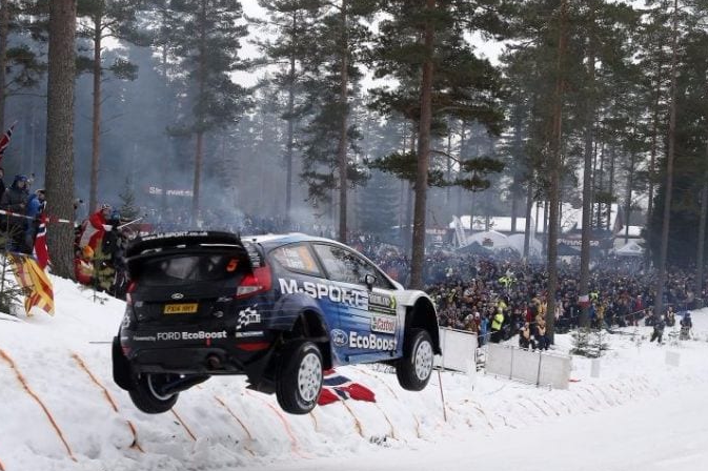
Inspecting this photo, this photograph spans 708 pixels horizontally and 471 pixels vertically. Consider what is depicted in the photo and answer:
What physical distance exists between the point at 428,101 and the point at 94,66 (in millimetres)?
17376

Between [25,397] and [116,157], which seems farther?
[116,157]

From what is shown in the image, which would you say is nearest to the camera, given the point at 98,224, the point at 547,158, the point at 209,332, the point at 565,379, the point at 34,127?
the point at 209,332

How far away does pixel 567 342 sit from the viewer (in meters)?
32.5

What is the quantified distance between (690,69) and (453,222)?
2401cm

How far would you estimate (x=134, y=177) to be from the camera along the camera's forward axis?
2838 inches

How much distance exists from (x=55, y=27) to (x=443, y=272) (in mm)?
27955

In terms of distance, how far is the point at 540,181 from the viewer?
113 ft

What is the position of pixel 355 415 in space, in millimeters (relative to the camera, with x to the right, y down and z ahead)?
(17, 2785, 13399)

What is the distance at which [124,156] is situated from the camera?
242ft

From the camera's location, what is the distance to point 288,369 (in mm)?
8561

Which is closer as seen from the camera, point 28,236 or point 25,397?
point 25,397

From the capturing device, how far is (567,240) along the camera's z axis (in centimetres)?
6950

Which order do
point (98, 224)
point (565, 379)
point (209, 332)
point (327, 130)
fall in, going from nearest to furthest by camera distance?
point (209, 332), point (98, 224), point (565, 379), point (327, 130)

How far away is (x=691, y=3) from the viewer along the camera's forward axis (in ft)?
147

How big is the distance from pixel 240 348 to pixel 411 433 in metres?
6.50

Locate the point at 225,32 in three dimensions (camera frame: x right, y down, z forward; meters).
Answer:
(-7.07, -11.22, 47.90)

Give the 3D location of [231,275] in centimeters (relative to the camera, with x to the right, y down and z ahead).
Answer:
(-120, 40, 855)

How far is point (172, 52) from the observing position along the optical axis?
49.5 metres

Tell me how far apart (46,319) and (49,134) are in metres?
4.23

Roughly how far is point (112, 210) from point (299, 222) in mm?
51707

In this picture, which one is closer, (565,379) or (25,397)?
(25,397)

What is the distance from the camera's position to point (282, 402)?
864 cm
